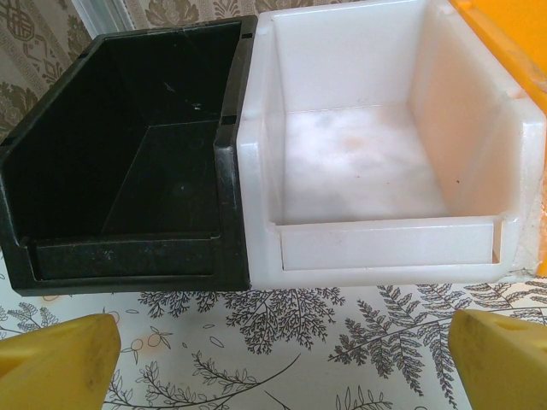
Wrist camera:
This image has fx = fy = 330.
Query: Quick one: depth of the white bin at (367,154)?
(1) 11 centimeters
(2) 24 centimeters
Result: (2)
Query: How far does the black bin at (128,162) lie from the point of view of this shot?
(1) 26 centimeters
(2) 15 centimeters
Result: (1)
Query: Can you tell how far the spot at pixel (345,136) is from the camera?
(1) 52 centimeters
(2) 6 centimeters
(3) 12 centimeters
(4) 25 centimeters
Result: (4)
Query: Distance of the spot at pixel (372,345) from the lens?
(1) 43 centimeters
(2) 15 centimeters
(3) 31 centimeters
(4) 22 centimeters
Result: (2)
Query: Looking at this photo, what's the depth of the spot at pixel (529,233)?
(1) 5 centimeters
(2) 8 centimeters
(3) 13 centimeters
Result: (3)
Query: Compute the depth of the spot at pixel (58,342) in camera coordinates.
(1) 7 centimeters
(2) 4 centimeters
Result: (1)
Query: Would the spot at pixel (214,295) be more than 9 centimeters from the camera in this shot?
(1) Yes
(2) No
Result: (1)
Query: Depth reading at the spot at pixel (31,46)?
(1) 32 centimeters
(2) 16 centimeters
Result: (1)
